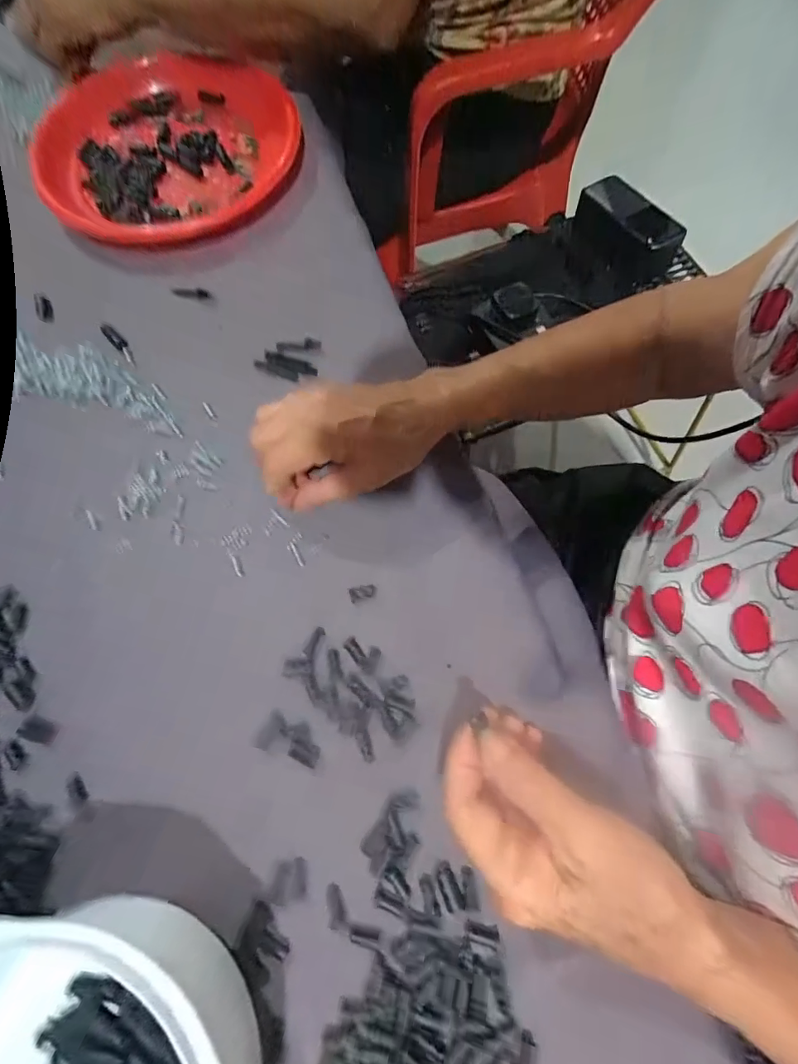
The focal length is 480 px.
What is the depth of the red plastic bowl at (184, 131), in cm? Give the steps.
Opposite edges: (29, 150), (303, 150)
Physical size ~ 23.8 cm
Size in pixels = 303 - 29 = 274 px
Depth = focal length * physical size / size in pixels = 480 * 23.8 / 274 = 41.7 cm
